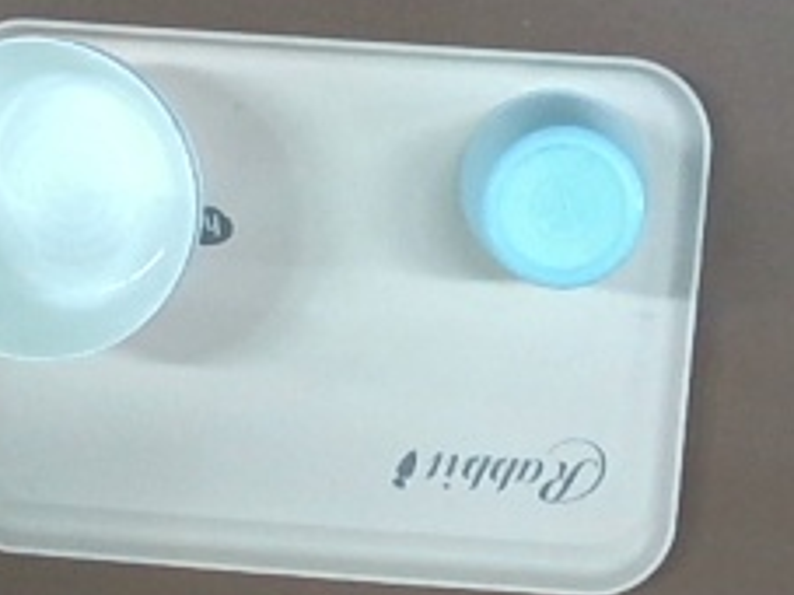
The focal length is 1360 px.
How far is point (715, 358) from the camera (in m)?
0.550
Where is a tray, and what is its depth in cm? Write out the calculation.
Pixel: (341, 512)
Endpoints: (300, 572), (338, 45)
Apparent size = sqrt((338 - 300)^2 + (572 - 45)^2) = 528 px
True size: about 21.8 cm
Distance = focal length * true size / apparent size = 1360 * 21.8 / 528 = 56.2 cm
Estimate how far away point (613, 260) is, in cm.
46.0
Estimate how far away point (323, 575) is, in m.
0.567
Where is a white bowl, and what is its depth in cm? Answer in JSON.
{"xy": [36, 201], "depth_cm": 52.9}
